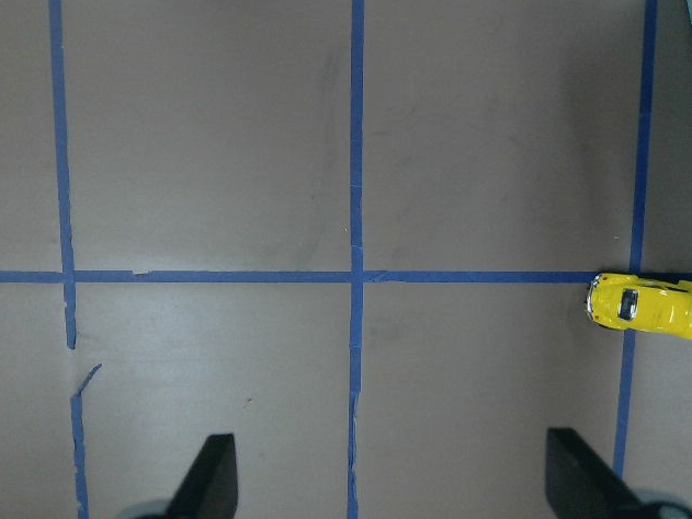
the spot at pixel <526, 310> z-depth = 17.6 inches
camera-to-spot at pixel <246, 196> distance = 17.0 inches
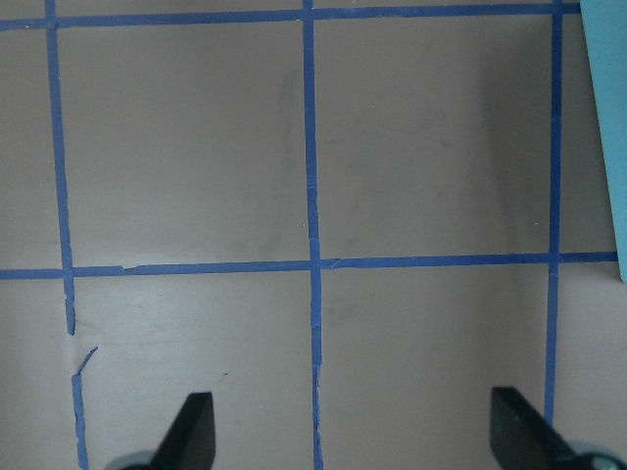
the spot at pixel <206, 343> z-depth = 18.3 inches
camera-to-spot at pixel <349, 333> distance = 18.3 inches
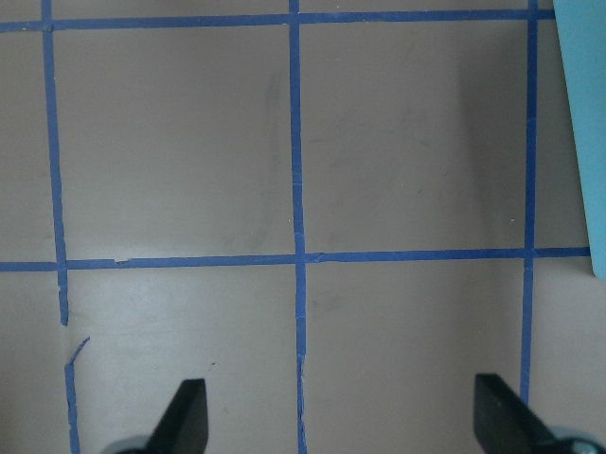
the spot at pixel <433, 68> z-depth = 17.4 inches
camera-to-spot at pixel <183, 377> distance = 18.5 inches
